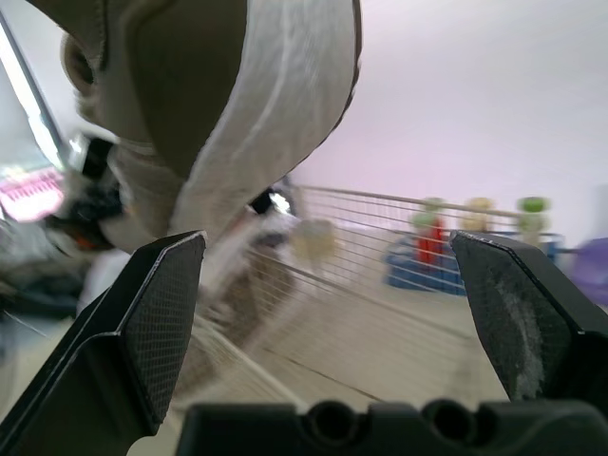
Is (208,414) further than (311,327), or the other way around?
(311,327)

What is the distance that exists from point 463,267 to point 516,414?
0.053m

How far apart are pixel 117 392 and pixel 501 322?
0.076 meters

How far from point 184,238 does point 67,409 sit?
1.85 inches

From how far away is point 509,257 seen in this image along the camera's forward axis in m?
0.076

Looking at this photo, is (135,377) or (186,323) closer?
(135,377)

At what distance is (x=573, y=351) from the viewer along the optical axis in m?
0.059

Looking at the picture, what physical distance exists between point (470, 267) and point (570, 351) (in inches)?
1.46

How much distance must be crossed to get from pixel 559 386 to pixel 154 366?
0.072 metres

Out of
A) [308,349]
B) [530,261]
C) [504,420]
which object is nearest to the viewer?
[504,420]

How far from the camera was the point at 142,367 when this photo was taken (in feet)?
0.211

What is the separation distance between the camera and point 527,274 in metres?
0.070

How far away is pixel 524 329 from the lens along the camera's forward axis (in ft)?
0.227

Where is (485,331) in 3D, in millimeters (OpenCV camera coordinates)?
(44, 25, 85)

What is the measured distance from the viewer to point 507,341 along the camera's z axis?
75 millimetres

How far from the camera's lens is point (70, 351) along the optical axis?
0.057 m

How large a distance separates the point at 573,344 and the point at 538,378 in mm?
11

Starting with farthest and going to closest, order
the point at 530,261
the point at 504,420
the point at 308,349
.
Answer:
the point at 308,349 > the point at 530,261 > the point at 504,420

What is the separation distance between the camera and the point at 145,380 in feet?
0.215

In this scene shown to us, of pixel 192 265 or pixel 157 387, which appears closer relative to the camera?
pixel 157 387

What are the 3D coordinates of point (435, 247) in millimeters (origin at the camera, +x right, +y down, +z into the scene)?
(206, 35, 558)

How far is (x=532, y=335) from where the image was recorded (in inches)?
2.63

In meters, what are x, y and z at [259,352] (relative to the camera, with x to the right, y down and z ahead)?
(-0.055, 0.175, 0.499)
